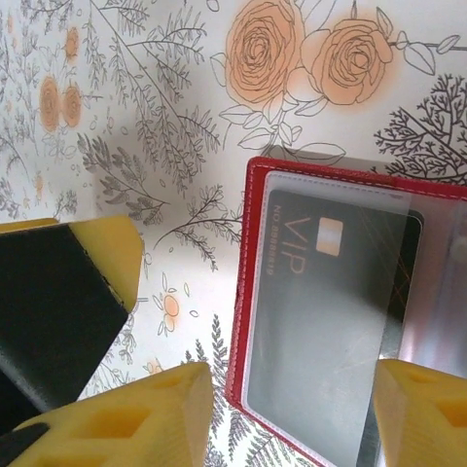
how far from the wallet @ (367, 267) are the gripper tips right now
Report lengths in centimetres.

4.3

